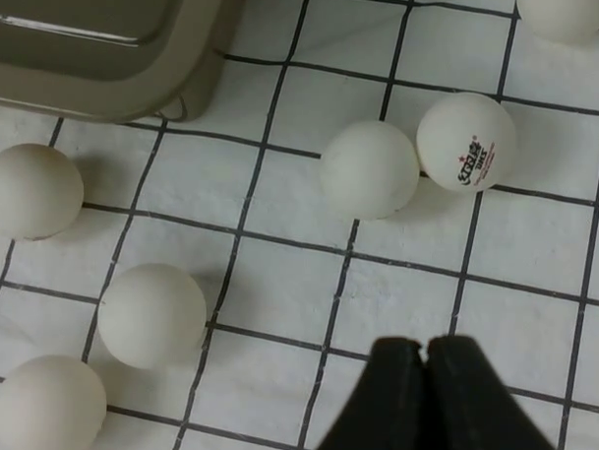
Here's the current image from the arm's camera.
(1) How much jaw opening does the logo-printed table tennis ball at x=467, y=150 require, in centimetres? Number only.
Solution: 3.7
